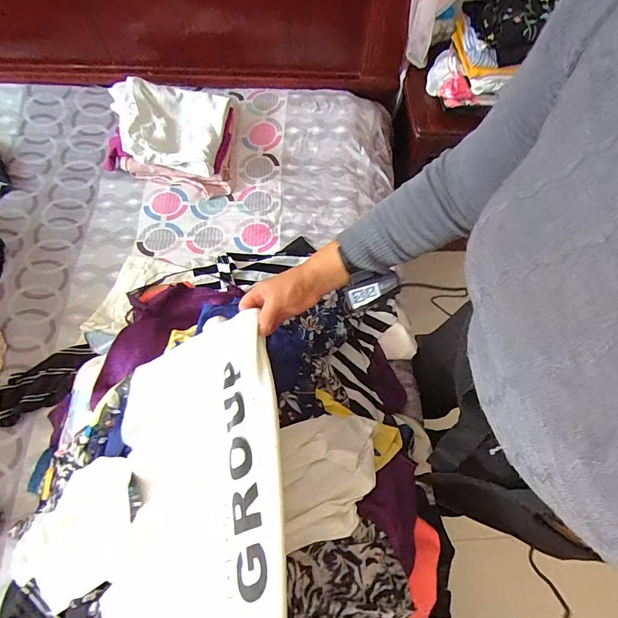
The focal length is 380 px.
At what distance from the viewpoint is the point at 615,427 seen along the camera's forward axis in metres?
0.166

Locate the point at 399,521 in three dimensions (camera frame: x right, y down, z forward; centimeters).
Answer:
(13.7, 31.9, 57.5)

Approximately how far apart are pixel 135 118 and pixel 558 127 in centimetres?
98.0

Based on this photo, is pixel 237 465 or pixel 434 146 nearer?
pixel 237 465

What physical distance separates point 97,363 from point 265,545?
49.2cm

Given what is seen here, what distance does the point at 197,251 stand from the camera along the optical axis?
0.874 meters

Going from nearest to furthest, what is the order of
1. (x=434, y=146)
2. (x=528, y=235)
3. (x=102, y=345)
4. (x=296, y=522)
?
1. (x=528, y=235)
2. (x=296, y=522)
3. (x=102, y=345)
4. (x=434, y=146)

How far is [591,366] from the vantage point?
6.95 inches

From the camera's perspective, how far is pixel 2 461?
692 millimetres

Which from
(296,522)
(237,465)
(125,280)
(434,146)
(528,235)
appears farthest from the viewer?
(434,146)

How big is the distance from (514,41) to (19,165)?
1.192 meters

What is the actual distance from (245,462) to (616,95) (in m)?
0.429

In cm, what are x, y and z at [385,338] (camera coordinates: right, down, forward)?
(16.1, 6.2, 80.5)

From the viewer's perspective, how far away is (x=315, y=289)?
1.693ft

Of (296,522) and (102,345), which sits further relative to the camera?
(102,345)

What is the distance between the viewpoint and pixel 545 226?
0.202m

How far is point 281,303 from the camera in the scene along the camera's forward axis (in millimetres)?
509

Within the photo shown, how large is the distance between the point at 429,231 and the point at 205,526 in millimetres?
422

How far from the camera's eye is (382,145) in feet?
3.326

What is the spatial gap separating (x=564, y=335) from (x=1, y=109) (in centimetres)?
139.7

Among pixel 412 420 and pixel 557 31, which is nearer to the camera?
pixel 557 31

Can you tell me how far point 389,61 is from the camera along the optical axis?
98.6cm

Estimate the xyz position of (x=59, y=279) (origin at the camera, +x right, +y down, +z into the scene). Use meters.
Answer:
(-0.546, -0.065, 0.836)
